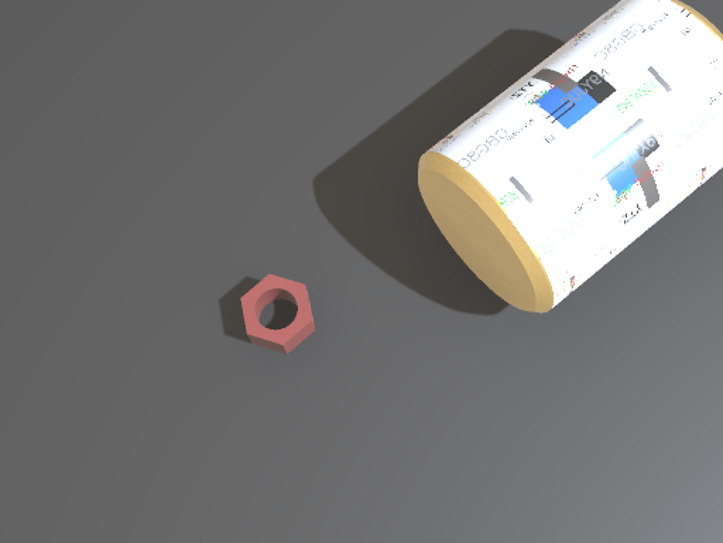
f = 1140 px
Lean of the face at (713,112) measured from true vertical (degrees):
47
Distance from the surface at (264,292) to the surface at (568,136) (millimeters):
132
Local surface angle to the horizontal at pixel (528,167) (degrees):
2
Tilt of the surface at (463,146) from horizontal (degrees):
36
